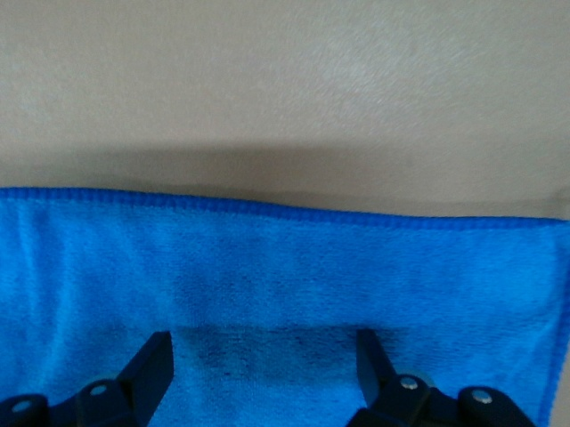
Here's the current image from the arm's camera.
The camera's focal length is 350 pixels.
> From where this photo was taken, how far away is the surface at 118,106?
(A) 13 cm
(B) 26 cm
A
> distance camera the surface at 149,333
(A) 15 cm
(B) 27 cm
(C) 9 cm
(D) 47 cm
A
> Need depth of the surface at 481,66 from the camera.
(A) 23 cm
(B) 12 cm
B
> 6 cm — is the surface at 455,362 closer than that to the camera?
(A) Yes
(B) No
B
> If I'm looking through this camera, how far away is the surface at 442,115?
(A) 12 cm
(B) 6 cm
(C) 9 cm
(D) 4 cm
A
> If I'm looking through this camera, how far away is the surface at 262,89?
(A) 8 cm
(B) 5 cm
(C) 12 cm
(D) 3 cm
C
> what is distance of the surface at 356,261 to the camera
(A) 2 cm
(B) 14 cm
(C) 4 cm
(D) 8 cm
B
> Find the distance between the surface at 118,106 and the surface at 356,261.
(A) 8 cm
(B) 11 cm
B
